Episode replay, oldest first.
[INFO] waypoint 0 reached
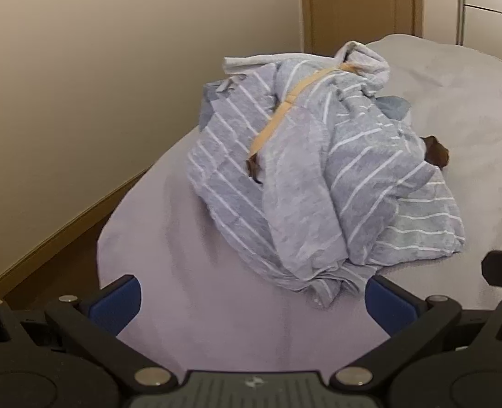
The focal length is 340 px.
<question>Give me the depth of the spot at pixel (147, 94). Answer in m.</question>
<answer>Approximately 1.57 m</answer>
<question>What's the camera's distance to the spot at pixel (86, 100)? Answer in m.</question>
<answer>Approximately 1.30 m</answer>
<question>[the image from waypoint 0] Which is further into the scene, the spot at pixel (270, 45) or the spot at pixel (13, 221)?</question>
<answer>The spot at pixel (270, 45)</answer>
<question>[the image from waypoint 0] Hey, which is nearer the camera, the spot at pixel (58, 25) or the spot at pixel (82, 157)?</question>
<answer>The spot at pixel (58, 25)</answer>
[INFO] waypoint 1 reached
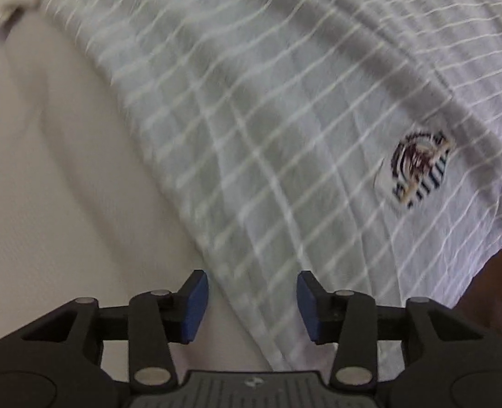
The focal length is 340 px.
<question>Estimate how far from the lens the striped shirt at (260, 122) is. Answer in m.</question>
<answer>Approximately 0.19 m</answer>
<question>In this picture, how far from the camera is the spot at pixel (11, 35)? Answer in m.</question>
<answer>Approximately 0.22 m</answer>
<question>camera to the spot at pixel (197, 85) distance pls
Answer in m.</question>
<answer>Approximately 0.20 m</answer>
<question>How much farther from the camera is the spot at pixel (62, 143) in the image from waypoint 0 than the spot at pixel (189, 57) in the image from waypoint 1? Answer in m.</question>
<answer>1.07 m</answer>
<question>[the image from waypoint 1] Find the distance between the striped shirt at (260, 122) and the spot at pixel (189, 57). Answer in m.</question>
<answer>Approximately 0.07 m</answer>
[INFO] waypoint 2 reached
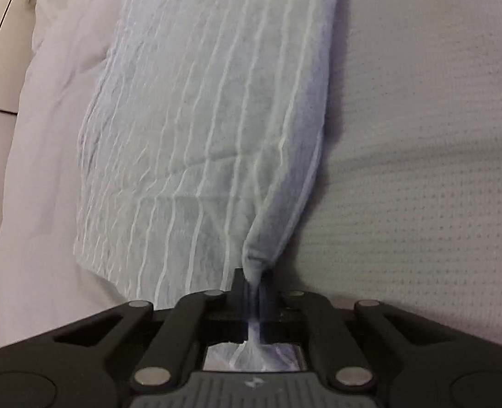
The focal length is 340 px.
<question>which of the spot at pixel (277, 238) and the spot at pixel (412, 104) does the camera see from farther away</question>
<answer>The spot at pixel (277, 238)</answer>
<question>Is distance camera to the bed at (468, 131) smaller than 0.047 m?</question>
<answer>Nope</answer>
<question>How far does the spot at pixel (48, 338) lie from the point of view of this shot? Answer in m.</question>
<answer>Approximately 0.07 m</answer>
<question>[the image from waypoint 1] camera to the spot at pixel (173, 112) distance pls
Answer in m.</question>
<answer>Approximately 0.19 m</answer>
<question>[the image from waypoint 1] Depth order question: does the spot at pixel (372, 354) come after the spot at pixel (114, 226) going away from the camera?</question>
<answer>Nope</answer>
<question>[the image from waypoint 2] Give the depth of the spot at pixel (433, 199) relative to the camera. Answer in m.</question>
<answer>Approximately 0.10 m</answer>
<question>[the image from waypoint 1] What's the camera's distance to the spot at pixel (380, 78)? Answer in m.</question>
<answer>Approximately 0.21 m</answer>
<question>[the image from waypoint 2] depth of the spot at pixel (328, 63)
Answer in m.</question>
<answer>Approximately 0.13 m</answer>
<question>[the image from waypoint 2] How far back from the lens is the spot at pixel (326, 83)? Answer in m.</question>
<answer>Approximately 0.13 m</answer>
